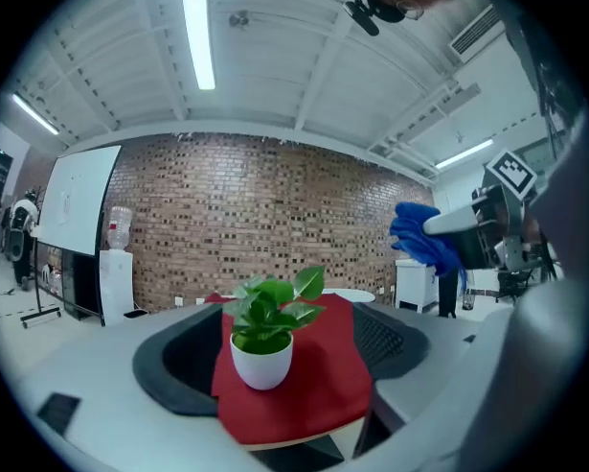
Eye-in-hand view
From this vantage point, how far off is pixel 381,246? Roughly is fine. -> It's about 8 feet away.
How far are pixel 381,246 and pixel 247,109 from each other? Roughly is fine. -> Around 11 feet, point to point.
Tell me how far into the scene pixel 351,225 sits, measured from the camera. Roughly is fine. -> Looks like 7 feet.
Identify the one closer to the camera: pixel 282,114 or pixel 253,247. -> Pixel 253,247 is nearer the lens.
